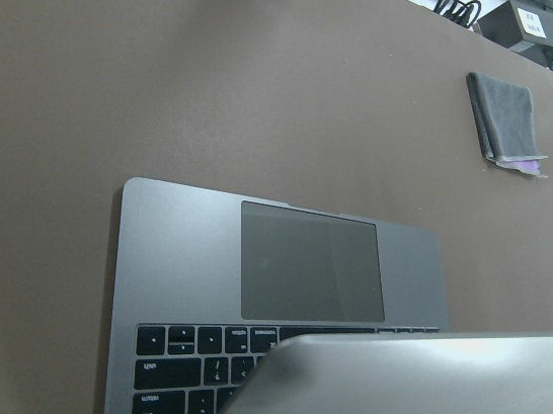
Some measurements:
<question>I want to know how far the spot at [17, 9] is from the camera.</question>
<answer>~30.3 centimeters</answer>
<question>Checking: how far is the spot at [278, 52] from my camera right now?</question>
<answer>~42.0 centimeters</answer>
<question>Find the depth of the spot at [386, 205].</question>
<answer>~44.7 centimeters</answer>
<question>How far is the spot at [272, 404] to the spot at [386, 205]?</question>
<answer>~28.8 centimeters</answer>
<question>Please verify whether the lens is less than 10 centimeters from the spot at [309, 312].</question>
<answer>nope</answer>
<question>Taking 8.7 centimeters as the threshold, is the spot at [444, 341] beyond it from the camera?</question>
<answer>yep</answer>
